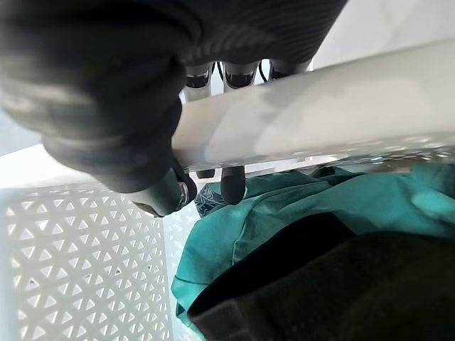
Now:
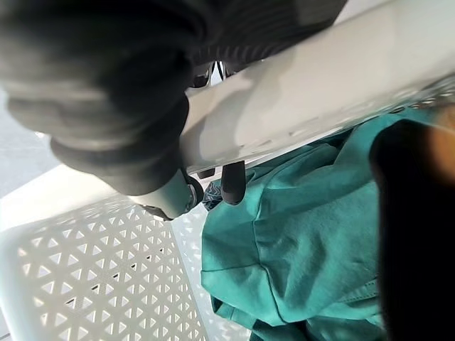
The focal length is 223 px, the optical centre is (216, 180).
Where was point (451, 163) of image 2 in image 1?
out of view
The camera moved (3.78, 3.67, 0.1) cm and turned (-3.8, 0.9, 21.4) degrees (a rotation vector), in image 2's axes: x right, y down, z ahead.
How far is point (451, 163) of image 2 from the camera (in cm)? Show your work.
In image 1: out of view, so can't triangulate
Depth by eye: about 10.3 cm
